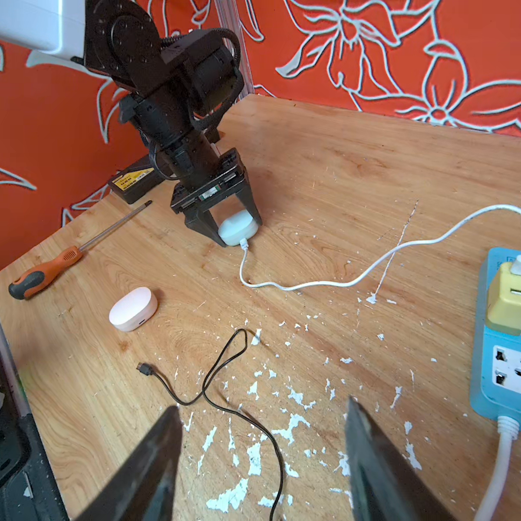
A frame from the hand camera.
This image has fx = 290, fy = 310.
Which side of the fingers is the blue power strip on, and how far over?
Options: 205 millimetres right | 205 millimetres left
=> 205 millimetres right
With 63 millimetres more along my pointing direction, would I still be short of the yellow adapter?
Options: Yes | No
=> Yes
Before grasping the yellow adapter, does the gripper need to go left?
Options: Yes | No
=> No
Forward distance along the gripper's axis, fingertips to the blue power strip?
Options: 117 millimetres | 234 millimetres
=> 117 millimetres
